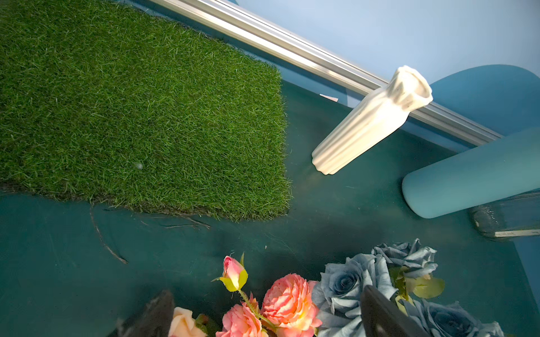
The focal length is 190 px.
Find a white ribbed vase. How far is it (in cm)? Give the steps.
Position in the image: (379, 115)
Edges: (356, 106), (383, 138)
Size in the image = sqrt((383 - 356)^2 + (138 - 106)^2) = 42 px
Real size ≈ 5.1 cm
Distance = focal length * real size / size in the image = 190 * 5.1 / 42 = 23.1 cm
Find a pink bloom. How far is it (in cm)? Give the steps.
Position in the image: (289, 309)
Edges: (262, 305), (315, 305)
Size in the image = 315 - 262 = 53 px
Real size ≈ 6.0 cm
Distance = focal length * real size / size in the image = 190 * 6.0 / 53 = 21.5 cm
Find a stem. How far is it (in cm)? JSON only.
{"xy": [269, 324], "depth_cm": 20.8}
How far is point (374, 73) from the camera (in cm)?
38.1
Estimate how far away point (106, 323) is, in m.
0.194
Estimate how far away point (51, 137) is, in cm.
22.0
